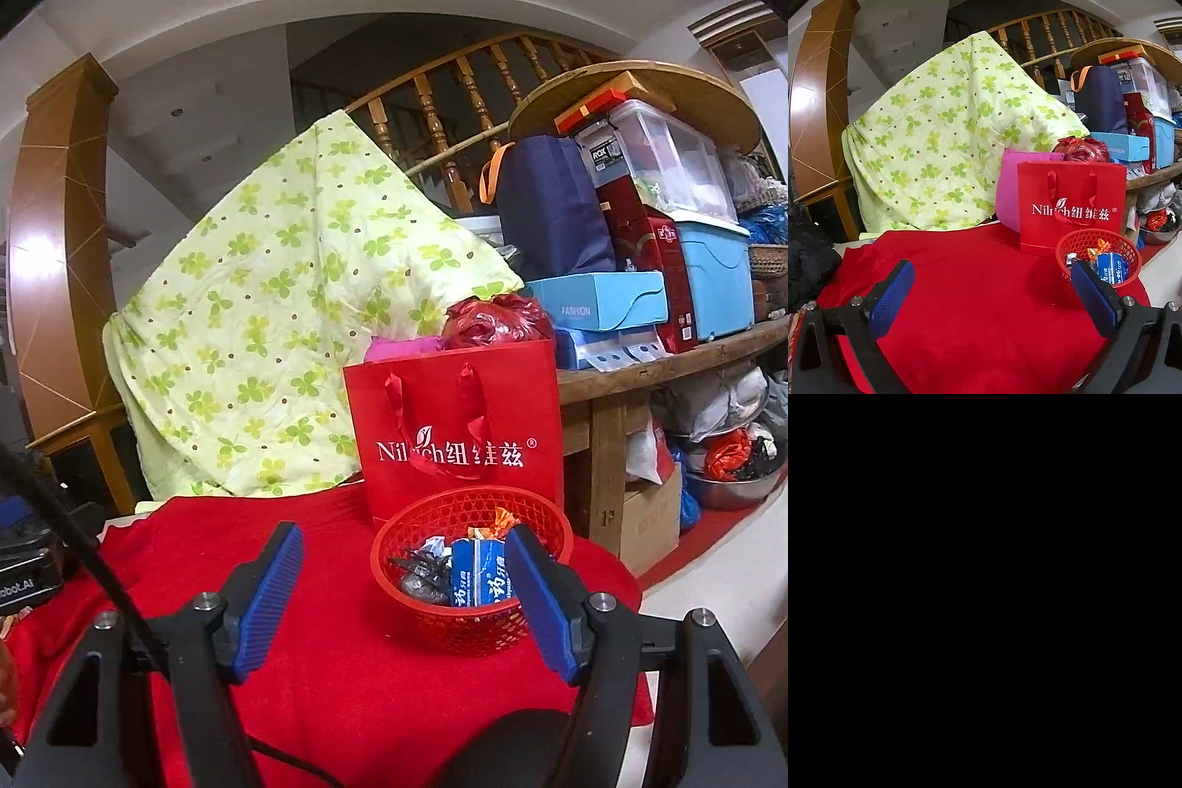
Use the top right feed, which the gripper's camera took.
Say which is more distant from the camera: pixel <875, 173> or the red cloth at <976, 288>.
Pixel <875, 173>.

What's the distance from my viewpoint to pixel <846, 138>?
97.3 cm.

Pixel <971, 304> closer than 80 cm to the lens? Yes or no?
Yes.

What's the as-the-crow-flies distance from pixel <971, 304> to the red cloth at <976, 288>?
7.2 cm.

